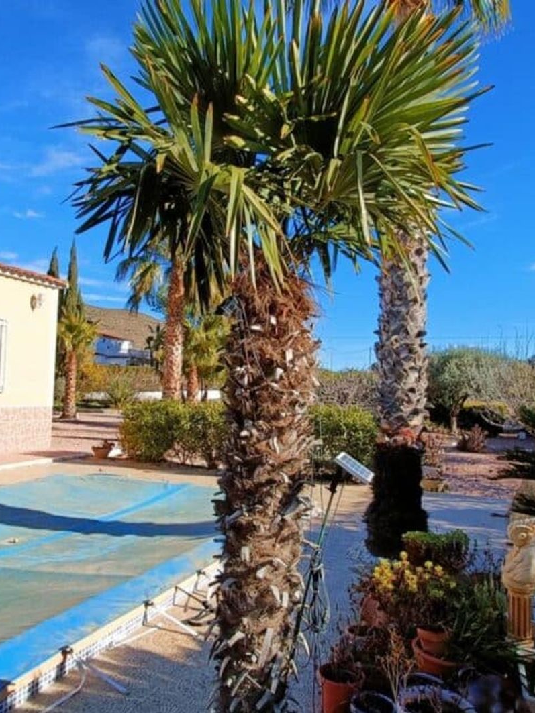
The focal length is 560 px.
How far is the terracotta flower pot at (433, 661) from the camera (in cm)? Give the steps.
Edges: (412, 641), (455, 671)
Real size ≈ 35.2 cm
Size in pixels = sqrt((455 - 412)^2 + (671 - 641)^2) = 52 px
Distance from the camera = focal length * real size / size in pixels = 560 * 35.2 / 52 = 379.1 cm
